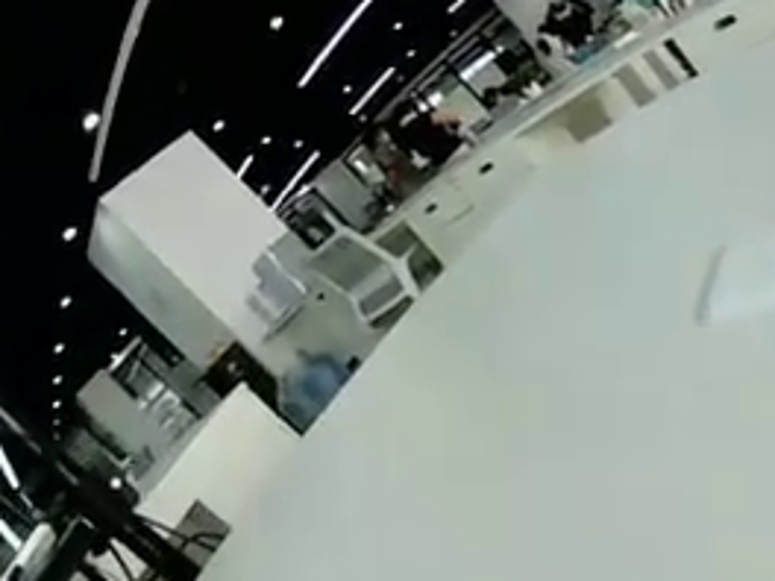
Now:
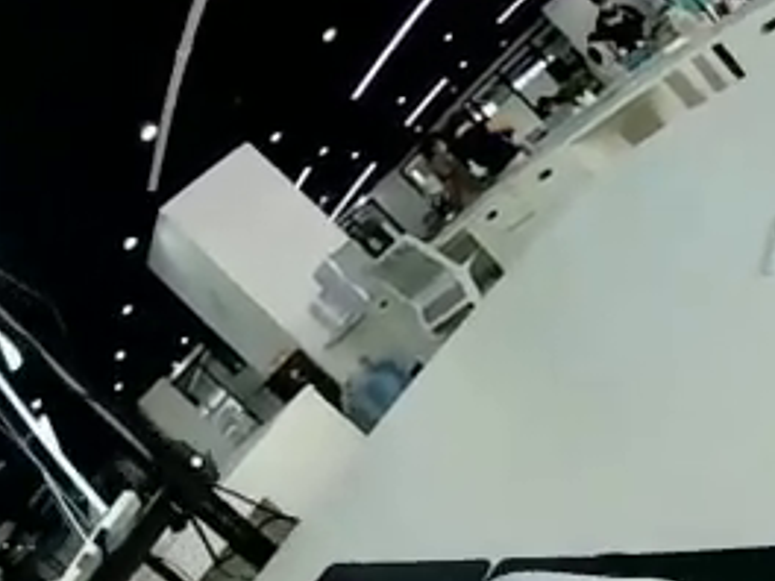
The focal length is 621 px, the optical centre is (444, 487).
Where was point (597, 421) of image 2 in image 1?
[506, 486]
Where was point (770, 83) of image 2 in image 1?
[718, 95]
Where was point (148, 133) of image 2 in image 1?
[90, 122]
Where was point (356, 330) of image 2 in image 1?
[293, 322]
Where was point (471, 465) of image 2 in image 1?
[379, 515]
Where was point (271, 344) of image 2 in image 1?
[209, 337]
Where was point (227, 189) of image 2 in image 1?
[168, 178]
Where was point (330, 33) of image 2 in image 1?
[278, 21]
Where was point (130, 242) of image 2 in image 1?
[70, 233]
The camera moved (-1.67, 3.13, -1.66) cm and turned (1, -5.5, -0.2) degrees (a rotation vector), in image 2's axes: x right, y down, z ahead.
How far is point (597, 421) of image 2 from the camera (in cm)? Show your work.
Match in image 1: (506, 486)
Lens distortion: small
Without the rotation = (506, 486) rotated by (-1, 5.5, 0.2) degrees = (567, 497)
Parallax in y = 497 - 421 = 76 px
Pixels from centre = 497 - 487 = 10 px
Depth = (focal length · move down - pixels from centre · move ahead) / parallax = (621 · 3.13 - 10 · (-1.66)) / 76 = (1943.73 - (-16.6)) / 76 = 1960.33 / 76 = 25.8 cm
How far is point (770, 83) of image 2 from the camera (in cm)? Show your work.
Match in image 1: (718, 95)
Lens distortion: too large to triangulate
Depth by eye ≈ 48.4 cm
